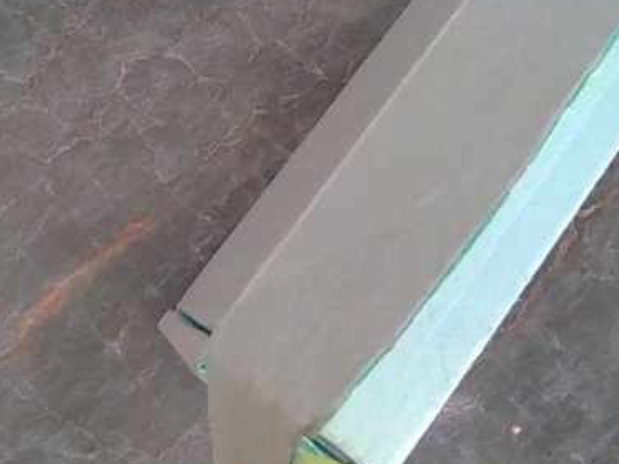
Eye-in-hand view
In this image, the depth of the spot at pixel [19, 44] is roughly 8 in.
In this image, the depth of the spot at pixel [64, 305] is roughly 8 in.
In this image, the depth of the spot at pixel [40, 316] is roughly 8 in.
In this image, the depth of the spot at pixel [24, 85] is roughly 8 in.
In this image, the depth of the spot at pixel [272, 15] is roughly 9 in.
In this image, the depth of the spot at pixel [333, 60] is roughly 9 in.
